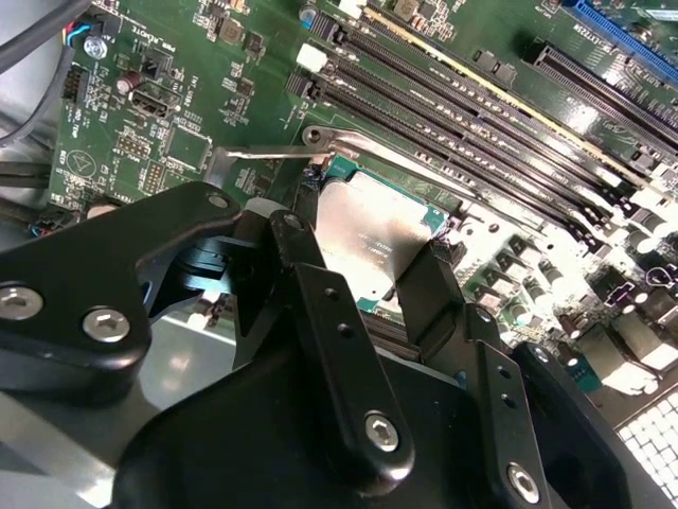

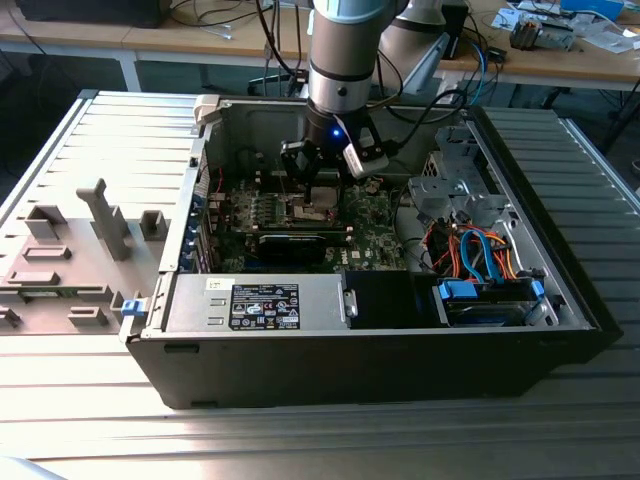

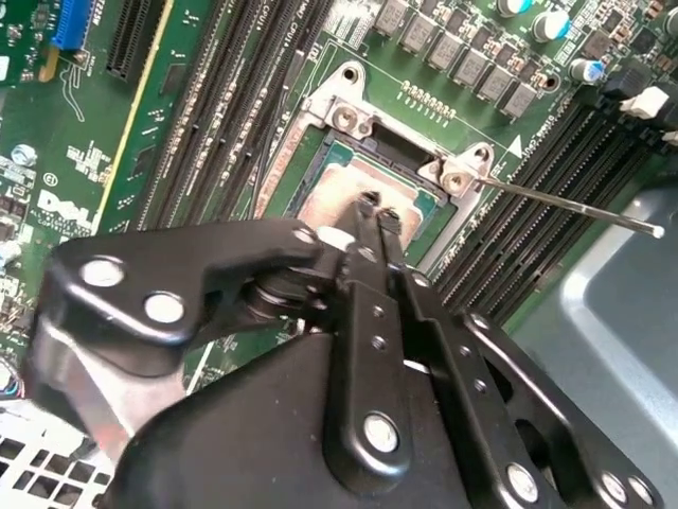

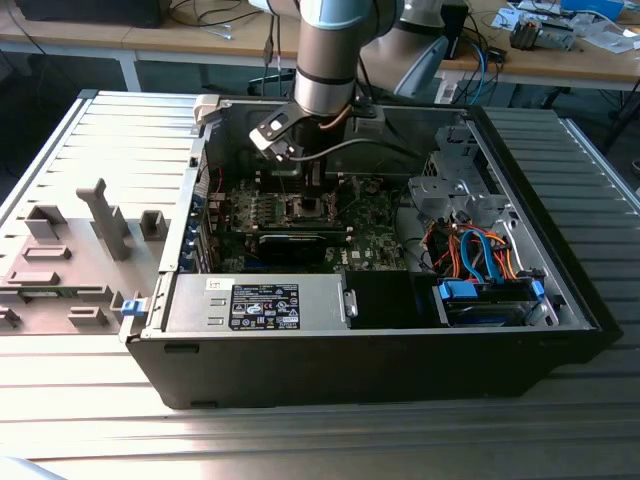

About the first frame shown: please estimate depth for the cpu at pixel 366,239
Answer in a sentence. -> The z-distance from the camera to the cpu at pixel 366,239 is 15.9 cm.
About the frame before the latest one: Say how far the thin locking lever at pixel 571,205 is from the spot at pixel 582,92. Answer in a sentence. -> The real-world distance between the thin locking lever at pixel 571,205 and the spot at pixel 582,92 is approximately 5.7 cm.
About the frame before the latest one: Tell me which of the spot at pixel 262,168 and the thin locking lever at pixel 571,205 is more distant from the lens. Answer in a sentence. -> Between the spot at pixel 262,168 and the thin locking lever at pixel 571,205, the one lying at greater depth is the spot at pixel 262,168.
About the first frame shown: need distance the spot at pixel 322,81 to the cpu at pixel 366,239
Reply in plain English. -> Straight-line distance, the spot at pixel 322,81 to the cpu at pixel 366,239: 6.1 cm.
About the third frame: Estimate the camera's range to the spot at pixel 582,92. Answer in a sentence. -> The z-distance from the camera to the spot at pixel 582,92 is 14.1 cm.
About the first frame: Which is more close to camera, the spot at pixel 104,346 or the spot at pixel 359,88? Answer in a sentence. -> Out of the spot at pixel 104,346 and the spot at pixel 359,88, closest to the camera is the spot at pixel 104,346.
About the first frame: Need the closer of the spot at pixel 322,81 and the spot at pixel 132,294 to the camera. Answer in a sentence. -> Between the spot at pixel 132,294 and the spot at pixel 322,81, the nearer to the camera turns out to be the spot at pixel 132,294.
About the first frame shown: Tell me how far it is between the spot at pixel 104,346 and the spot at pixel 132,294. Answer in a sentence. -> Between the spot at pixel 104,346 and the spot at pixel 132,294, the distance is 1.2 cm.
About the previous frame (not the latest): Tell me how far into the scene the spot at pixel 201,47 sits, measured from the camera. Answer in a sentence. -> The distance between the lens and the spot at pixel 201,47 is 13.7 cm.
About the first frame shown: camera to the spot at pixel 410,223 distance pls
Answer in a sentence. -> The estimated depth of the spot at pixel 410,223 from the camera is 15.7 cm.
